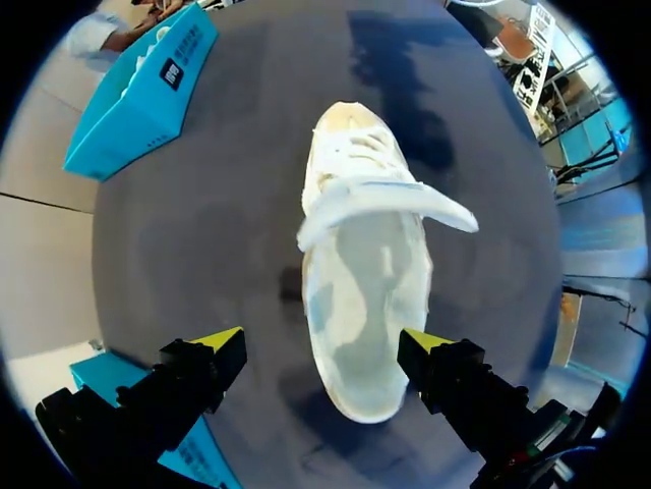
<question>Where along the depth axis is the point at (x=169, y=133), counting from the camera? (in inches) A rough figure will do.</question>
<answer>10</answer>
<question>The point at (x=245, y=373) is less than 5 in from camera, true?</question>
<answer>Nope.</answer>
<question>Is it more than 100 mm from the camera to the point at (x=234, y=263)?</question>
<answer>Yep.</answer>
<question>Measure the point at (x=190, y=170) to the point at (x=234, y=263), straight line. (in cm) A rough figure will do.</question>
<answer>16</answer>
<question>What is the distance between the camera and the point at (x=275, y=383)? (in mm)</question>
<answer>231</answer>
